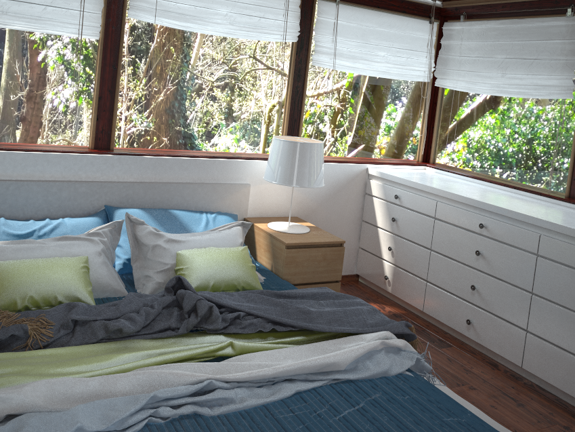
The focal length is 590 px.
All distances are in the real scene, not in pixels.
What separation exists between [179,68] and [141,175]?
0.73m

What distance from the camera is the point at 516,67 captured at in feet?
13.3

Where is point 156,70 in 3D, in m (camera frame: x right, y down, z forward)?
(-0.84, -0.93, 3.69)

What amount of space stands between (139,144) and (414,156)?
2.33m

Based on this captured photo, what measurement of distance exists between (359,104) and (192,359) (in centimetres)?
270

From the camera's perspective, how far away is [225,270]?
3186 mm

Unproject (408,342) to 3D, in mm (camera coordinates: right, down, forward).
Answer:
(558, 569, 2872)

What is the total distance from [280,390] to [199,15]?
2.42 metres

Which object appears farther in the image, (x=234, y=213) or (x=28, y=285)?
(x=234, y=213)

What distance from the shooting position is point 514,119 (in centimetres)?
421

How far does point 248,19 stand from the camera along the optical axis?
12.7 feet

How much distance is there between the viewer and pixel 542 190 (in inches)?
160

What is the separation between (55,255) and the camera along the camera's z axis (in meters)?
2.96

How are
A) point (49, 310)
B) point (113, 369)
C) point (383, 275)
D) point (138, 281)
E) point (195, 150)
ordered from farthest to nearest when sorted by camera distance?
point (383, 275) > point (195, 150) > point (138, 281) > point (49, 310) > point (113, 369)

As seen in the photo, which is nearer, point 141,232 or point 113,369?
point 113,369

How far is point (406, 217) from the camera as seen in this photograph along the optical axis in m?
4.18

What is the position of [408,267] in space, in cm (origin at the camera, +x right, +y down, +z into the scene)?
(83, 34, 419)

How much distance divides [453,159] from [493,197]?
3.20ft

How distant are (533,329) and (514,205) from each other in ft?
2.35

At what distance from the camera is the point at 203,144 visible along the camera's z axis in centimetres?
398

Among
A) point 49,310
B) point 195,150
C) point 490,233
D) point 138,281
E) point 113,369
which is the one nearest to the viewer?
point 113,369

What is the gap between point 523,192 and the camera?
13.3ft

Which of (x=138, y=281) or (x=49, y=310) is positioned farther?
(x=138, y=281)
